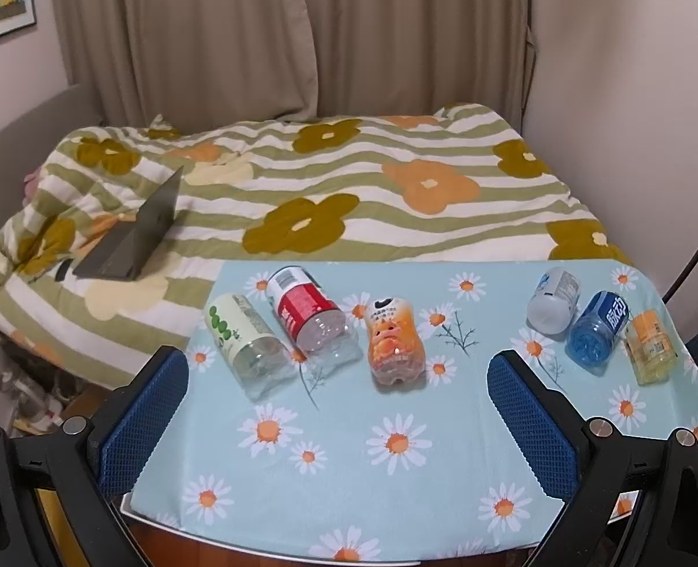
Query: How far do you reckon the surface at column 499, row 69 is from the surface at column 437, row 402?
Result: Approx. 1.539 metres
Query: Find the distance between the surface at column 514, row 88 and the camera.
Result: Approx. 1.287 metres
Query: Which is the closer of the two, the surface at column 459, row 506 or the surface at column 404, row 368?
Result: The surface at column 459, row 506
